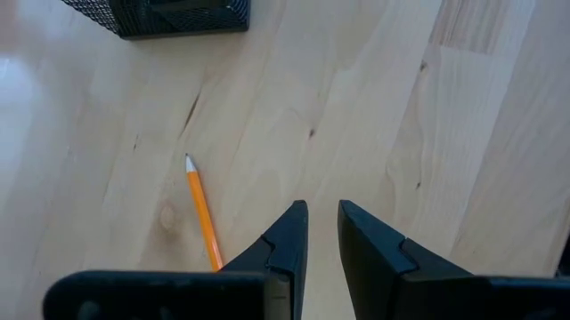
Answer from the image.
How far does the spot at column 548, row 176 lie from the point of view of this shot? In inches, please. Estimated at 6.1 inches.
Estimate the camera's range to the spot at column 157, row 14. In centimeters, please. 18.7 centimeters.
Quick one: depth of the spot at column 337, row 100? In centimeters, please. It's roughly 18.3 centimeters from the lens.
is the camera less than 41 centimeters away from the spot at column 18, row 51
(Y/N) Y.
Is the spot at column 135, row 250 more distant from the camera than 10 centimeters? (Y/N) Y.
